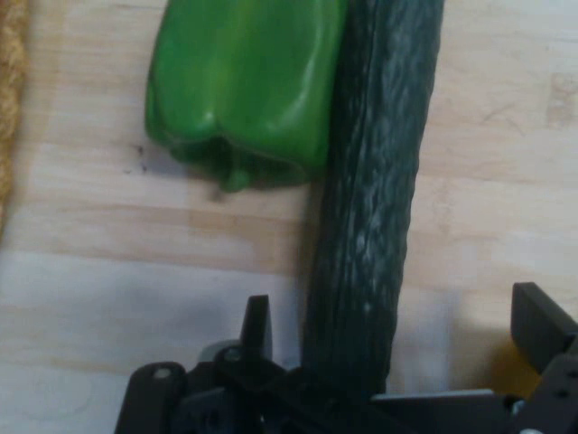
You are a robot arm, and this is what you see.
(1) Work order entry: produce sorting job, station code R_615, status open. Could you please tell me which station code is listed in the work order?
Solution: R_615
(2) For this image, is the camera closer to point 172,303 or not, when compared with point 406,138? Reply YES or NO.
Solution: NO
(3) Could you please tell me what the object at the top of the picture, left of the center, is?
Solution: A green bell pepper
(4) how far point 271,17 from point 178,115
Report lengths in centimetres. Digits only.
Solution: 4.7
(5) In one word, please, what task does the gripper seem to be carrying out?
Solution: Grasping
(6) Of the two, point 376,334 and point 169,279, which is closest to the camera?
Solution: point 376,334
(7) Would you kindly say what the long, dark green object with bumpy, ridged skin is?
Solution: A cucumber
